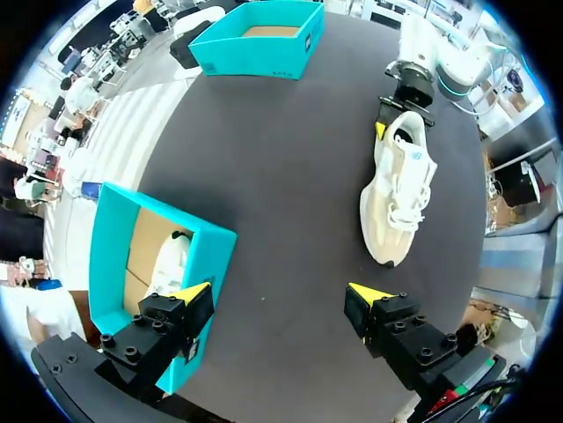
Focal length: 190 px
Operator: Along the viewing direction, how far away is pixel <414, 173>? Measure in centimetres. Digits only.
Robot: 23.3
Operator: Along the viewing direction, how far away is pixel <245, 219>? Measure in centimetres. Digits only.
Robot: 35.7
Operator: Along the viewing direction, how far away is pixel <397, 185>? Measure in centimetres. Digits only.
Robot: 24.3
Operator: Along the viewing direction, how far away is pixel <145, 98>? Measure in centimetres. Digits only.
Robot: 151.7
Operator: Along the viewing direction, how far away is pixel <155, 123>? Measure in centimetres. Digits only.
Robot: 139.5
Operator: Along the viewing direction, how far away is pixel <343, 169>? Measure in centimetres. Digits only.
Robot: 34.8
